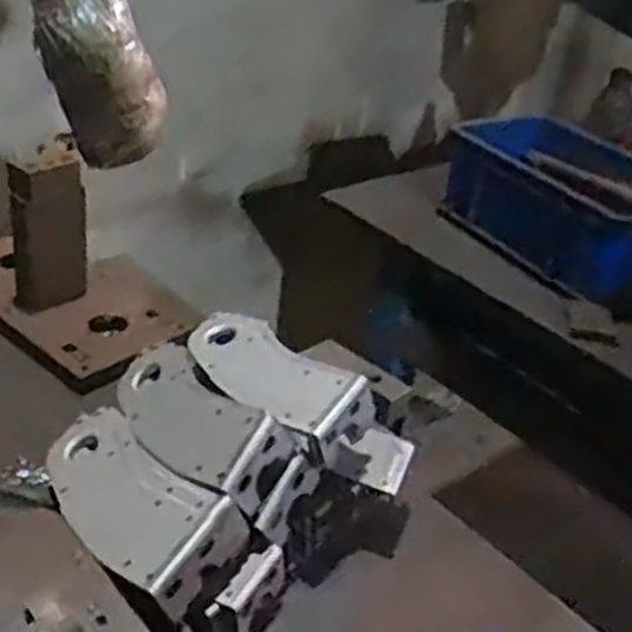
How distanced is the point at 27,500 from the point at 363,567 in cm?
25.5

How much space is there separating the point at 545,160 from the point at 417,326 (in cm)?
30.5

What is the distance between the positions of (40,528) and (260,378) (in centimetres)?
19.7

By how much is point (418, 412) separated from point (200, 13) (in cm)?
103.5

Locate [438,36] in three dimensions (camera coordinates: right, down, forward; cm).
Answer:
(24.2, -55.1, 174.1)

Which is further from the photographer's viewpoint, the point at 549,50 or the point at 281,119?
the point at 549,50

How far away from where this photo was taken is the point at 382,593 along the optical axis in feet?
2.216

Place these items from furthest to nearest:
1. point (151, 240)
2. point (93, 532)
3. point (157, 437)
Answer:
point (151, 240) > point (157, 437) > point (93, 532)

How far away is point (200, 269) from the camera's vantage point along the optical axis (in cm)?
160.4

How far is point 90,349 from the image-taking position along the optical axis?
0.855m

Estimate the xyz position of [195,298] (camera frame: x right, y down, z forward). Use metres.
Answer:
(-0.221, -0.032, 1.614)

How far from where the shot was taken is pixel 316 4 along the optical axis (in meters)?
1.571

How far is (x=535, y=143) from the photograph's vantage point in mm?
1270

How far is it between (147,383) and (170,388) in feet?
0.081

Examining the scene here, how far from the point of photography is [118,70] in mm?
358

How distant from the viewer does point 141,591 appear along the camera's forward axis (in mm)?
545

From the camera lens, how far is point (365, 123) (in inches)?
68.09

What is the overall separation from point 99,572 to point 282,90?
1218 millimetres

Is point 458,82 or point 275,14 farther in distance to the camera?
point 458,82

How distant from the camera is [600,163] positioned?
1209mm

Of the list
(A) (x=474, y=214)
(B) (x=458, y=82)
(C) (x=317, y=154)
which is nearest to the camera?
(A) (x=474, y=214)

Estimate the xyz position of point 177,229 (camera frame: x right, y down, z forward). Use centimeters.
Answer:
(-24.4, -15.2, 155.3)

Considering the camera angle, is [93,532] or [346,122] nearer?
[93,532]
